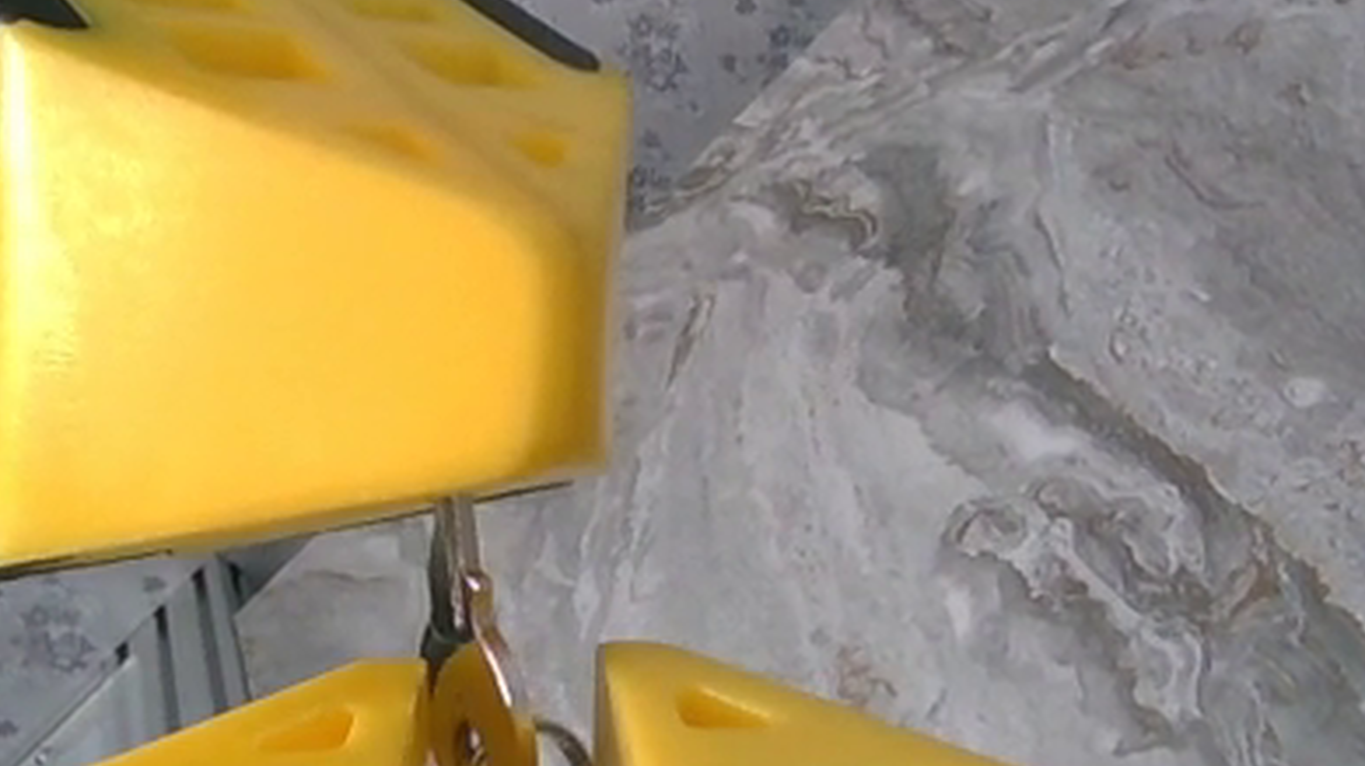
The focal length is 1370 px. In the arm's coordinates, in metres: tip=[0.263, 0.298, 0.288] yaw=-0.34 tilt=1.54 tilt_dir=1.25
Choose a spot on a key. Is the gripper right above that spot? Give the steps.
Key: pixel (481, 704)
Where the gripper would land: (513, 714)
Error right in the picture ≈ 0.001 m
Error up in the picture ≈ -0.004 m
Picture right, in the arm's axes = (cos(yaw), sin(yaw)) = (cos(-0.34), sin(-0.34)) = (0.943, -0.333)
Picture up, in the arm's axes = (-sin(yaw), cos(yaw)) = (0.333, 0.943)
Move = error right × picture right + error up × picture up = 0.001 × (0.943, -0.333) + (-0.004) × (0.333, 0.943) = (0.000, -0.004) m
Target = tip + move = (0.263, 0.298) + (0.000, -0.004) = (0.263, 0.294) m
Length of the move = √(0.000² + (-0.004)²) = 0.004 m
Lined up (within 0.02 m)? 0.004 < 0.02, so yes
